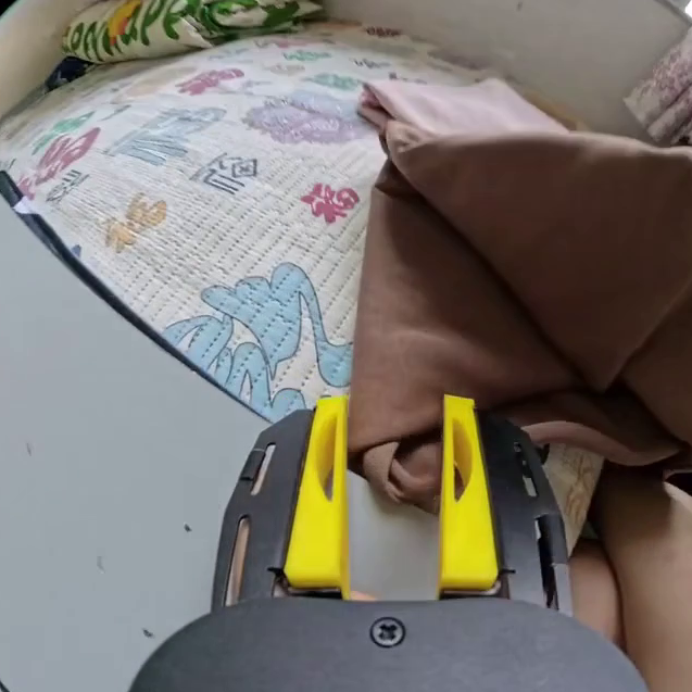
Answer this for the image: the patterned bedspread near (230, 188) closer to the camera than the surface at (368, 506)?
no

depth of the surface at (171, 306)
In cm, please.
Roughly 22.4 cm from the viewpoint.

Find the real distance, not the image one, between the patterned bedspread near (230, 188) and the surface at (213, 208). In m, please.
About 0.033 m apart.

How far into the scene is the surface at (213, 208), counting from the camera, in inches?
Somewhere near 10.9 in.

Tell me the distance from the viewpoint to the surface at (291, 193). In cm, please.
Estimated at 29.4 cm.

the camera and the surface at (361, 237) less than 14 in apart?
yes

